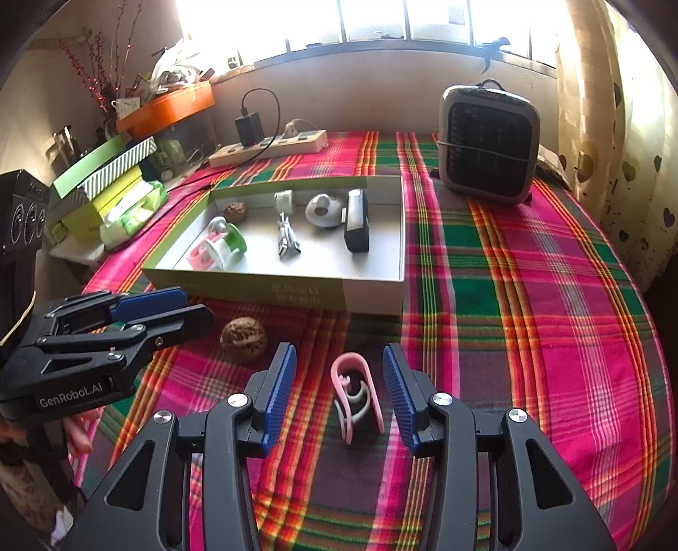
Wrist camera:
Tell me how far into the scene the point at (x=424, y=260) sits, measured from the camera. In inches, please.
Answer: 8.3 in.
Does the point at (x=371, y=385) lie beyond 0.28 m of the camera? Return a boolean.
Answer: False
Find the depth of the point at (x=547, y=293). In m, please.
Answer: 0.167 m.
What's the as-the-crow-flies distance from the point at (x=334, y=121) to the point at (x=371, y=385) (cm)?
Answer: 58.8 cm.
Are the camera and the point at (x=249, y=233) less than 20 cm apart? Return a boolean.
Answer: False
